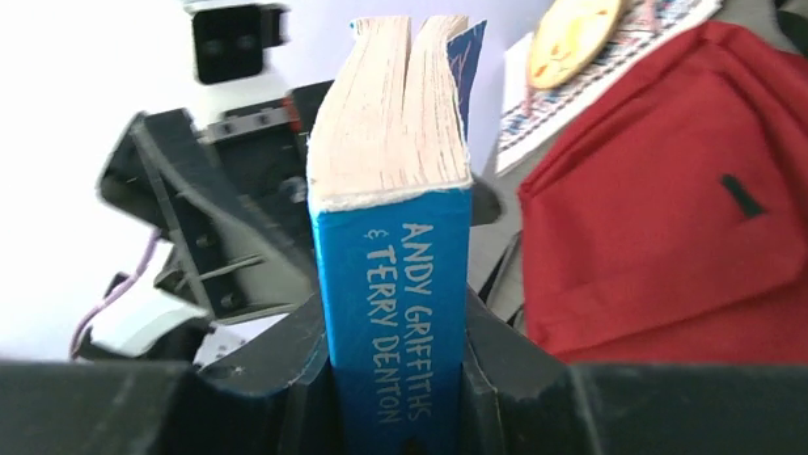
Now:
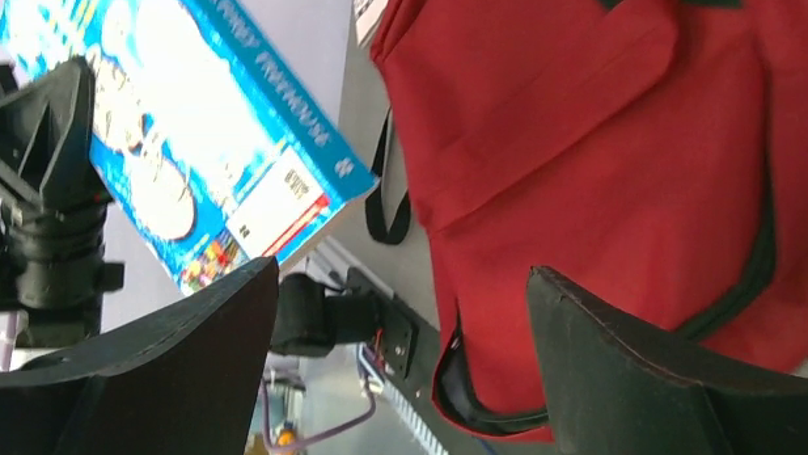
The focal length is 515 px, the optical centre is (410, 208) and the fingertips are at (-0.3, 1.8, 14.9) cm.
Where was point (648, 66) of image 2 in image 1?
[777, 271]
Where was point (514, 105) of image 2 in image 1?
[645, 270]
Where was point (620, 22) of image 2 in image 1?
[757, 230]
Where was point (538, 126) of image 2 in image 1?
[665, 293]
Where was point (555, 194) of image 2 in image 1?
[669, 353]
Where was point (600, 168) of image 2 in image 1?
[717, 342]
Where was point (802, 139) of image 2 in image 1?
out of view
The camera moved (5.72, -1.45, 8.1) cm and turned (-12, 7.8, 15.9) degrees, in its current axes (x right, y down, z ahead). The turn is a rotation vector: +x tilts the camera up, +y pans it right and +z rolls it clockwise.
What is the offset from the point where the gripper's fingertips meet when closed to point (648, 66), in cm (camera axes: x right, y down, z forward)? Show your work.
Same point in image 1: (777, 271)
Lens distortion: small, but the parallax is too slight for a reliable depth
Depth by eye: about 27.4 cm
Right of the camera = (x - centre x) * depth / focal length = (648 - 410) * 27.4 / 515 = 12.7 cm
Down from the camera = (y - centre y) * depth / focal length = (66 - 208) * 27.4 / 515 = -7.6 cm
From the fingertips = (right, down, depth) - fingertips = (12.7, -7.6, 27.4) - (-0.3, 1.8, 14.9) = (13.0, -9.4, 12.5) cm
Would closing now pinch that exact spot? no
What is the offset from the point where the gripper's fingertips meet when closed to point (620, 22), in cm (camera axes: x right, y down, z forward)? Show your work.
Same point in image 1: (757, 230)
Lens distortion: small, but the parallax is too slight for a reliable depth
Depth by eye: about 28.2 cm
Right of the camera = (x - centre x) * depth / focal length = (620 - 410) * 28.2 / 515 = 11.5 cm
Down from the camera = (y - centre y) * depth / focal length = (22 - 208) * 28.2 / 515 = -10.2 cm
From the fingertips = (right, down, depth) - fingertips = (11.5, -10.2, 28.2) - (-0.3, 1.8, 14.9) = (11.8, -12.0, 13.3) cm
Would closing now pinch that exact spot? no
